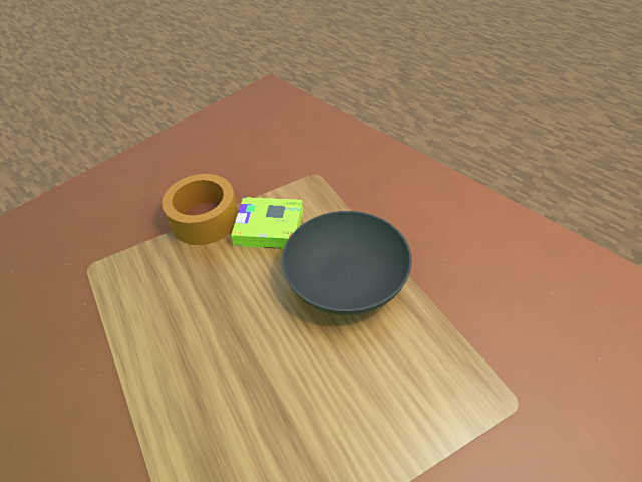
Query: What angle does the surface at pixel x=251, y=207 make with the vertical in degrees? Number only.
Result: 90
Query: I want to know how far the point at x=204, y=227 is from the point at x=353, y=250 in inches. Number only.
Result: 8
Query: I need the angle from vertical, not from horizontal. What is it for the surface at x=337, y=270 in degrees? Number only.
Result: 90
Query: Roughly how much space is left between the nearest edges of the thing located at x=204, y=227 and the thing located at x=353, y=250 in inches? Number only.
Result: 4
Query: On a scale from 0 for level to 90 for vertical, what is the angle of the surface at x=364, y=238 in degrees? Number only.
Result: 42
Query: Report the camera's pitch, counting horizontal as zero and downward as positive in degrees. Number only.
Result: 48
